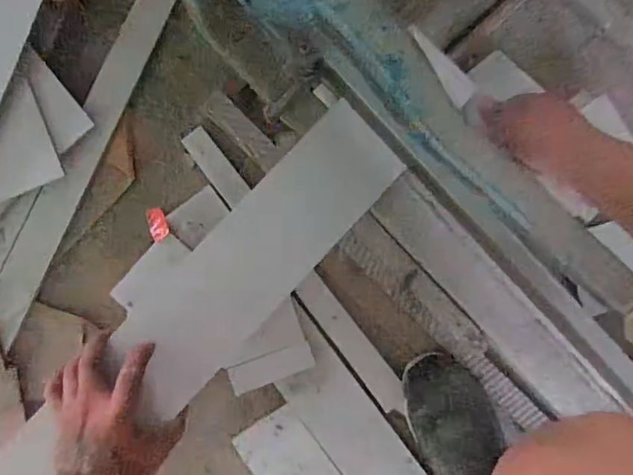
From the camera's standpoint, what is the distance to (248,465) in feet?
1.888

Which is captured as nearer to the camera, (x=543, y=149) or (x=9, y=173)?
(x=543, y=149)

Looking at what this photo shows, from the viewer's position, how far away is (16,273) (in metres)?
0.545

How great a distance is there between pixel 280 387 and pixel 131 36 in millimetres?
446

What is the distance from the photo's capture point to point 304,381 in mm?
576

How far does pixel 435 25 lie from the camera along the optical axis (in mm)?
562

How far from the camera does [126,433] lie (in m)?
0.409

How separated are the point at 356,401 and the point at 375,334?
0.085 m

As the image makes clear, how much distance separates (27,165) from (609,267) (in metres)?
0.557

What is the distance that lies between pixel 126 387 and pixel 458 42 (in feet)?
1.679

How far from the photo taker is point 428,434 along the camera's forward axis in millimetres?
561

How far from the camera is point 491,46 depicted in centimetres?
56.3

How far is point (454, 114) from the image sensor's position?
34.5 cm

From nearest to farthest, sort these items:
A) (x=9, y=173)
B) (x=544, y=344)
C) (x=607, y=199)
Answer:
(x=607, y=199) < (x=9, y=173) < (x=544, y=344)

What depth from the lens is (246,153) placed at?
1.803 ft

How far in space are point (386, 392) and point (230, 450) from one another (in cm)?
20.4

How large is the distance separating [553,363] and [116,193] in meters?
0.546

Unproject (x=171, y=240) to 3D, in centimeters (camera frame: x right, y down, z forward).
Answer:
(-16.8, 0.3, 53.9)

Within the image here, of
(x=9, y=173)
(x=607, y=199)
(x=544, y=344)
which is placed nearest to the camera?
(x=607, y=199)

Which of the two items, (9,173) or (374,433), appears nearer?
(9,173)

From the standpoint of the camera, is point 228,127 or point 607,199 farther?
point 228,127

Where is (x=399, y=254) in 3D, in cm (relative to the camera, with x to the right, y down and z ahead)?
(9.4, 1.9, 55.6)

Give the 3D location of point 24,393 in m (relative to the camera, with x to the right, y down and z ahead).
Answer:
(-0.353, 0.189, 0.551)
